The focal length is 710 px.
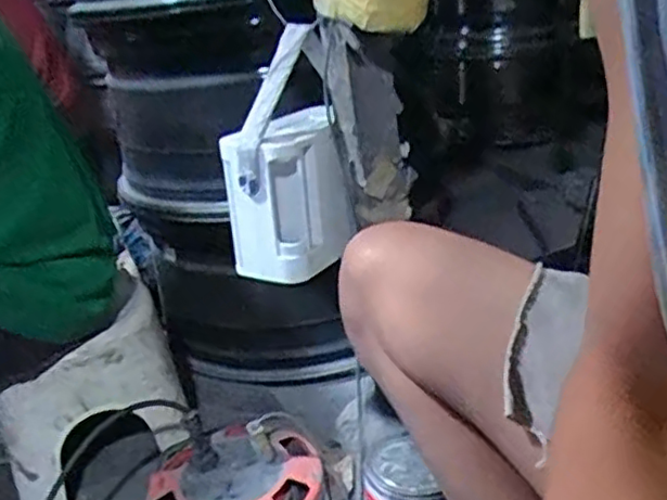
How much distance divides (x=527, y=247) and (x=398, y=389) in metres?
1.005

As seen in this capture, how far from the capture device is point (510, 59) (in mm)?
1664

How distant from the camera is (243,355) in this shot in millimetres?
1108

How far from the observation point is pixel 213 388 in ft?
3.572

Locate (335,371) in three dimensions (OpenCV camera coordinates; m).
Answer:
(0.003, 0.189, 1.110)

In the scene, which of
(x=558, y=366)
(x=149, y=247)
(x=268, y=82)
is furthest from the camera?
(x=149, y=247)

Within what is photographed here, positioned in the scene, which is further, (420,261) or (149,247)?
(149,247)

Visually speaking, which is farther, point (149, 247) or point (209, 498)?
point (149, 247)

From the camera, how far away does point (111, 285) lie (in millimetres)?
841

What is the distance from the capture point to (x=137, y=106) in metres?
1.009

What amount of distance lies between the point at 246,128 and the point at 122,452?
0.515m

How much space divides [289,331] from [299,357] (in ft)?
0.154

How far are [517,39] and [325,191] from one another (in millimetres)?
1083

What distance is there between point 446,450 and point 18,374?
53.2cm

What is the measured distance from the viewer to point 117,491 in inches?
35.42

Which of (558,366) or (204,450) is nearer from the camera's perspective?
(558,366)

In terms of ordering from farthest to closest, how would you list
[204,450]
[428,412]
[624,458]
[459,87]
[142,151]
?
[459,87] → [142,151] → [204,450] → [428,412] → [624,458]

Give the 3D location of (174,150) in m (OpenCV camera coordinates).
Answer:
(-0.215, -0.134, 0.959)

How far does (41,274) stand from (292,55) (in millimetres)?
349

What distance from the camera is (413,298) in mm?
522

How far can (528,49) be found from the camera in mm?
1663

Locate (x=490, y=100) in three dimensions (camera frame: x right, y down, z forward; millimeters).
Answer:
(363, -345, 1647)

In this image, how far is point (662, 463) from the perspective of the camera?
32.4cm
